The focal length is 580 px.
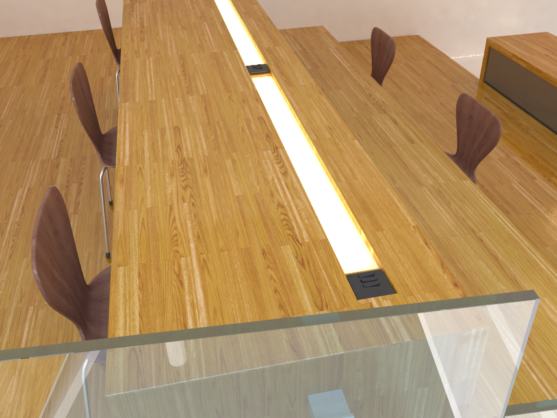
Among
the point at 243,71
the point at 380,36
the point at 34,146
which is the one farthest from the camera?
the point at 380,36

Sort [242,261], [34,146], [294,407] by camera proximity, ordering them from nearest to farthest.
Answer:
[294,407], [242,261], [34,146]

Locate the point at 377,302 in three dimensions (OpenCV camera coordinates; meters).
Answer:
(0.21, 0.20, 1.22)

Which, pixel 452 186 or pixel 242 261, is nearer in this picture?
pixel 242 261

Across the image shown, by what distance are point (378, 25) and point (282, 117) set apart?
12.9ft

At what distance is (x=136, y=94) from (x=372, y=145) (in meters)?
1.00

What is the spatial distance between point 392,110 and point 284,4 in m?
2.92

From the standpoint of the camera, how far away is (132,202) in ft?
5.17

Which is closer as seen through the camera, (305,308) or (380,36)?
(305,308)

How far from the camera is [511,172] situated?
345 centimetres

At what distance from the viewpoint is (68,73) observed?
417 cm

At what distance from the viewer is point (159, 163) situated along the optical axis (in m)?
1.76

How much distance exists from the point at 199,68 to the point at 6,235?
111 centimetres

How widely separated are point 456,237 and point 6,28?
4485mm

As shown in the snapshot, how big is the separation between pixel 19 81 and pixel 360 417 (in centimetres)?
380

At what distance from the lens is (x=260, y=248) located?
4.56ft

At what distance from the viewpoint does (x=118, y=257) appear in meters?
1.37

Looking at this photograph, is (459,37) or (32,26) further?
(459,37)

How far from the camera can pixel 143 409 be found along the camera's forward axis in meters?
1.00

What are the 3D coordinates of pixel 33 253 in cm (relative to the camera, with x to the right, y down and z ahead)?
(-53, 10, 124)

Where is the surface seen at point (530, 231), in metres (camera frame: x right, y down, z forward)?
(1.30, 0.11, 2.95)

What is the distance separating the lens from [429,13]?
18.5 feet

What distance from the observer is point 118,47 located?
4639mm
